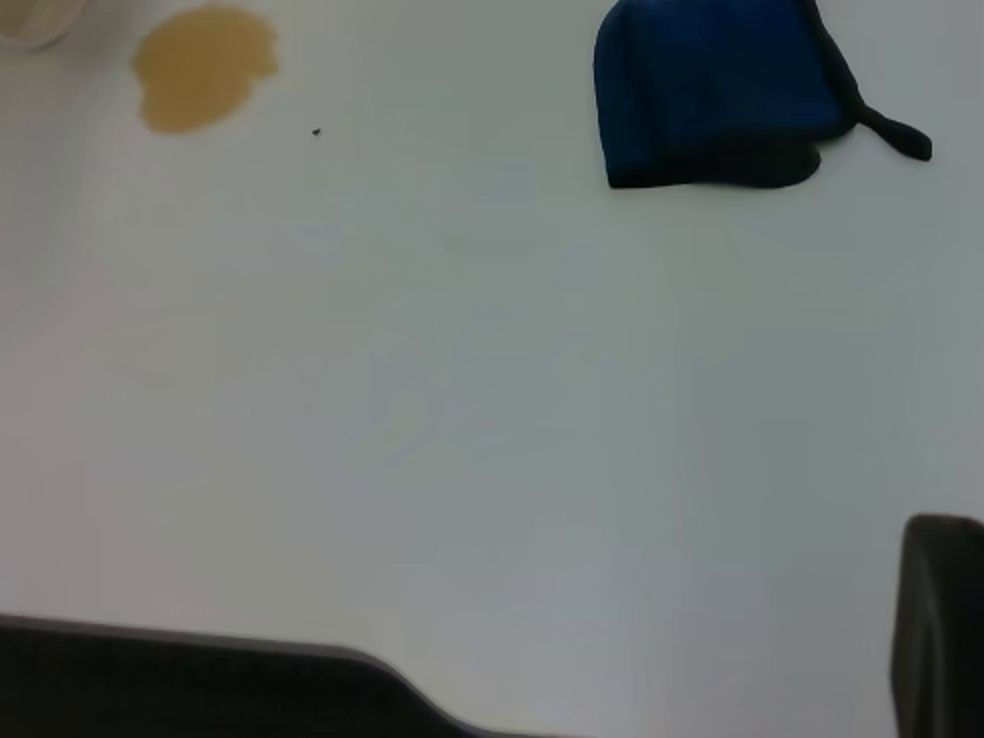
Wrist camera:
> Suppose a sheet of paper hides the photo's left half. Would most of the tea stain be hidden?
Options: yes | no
yes
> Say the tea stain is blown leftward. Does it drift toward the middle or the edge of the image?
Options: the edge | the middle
the edge
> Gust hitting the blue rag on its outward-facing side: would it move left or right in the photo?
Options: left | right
left
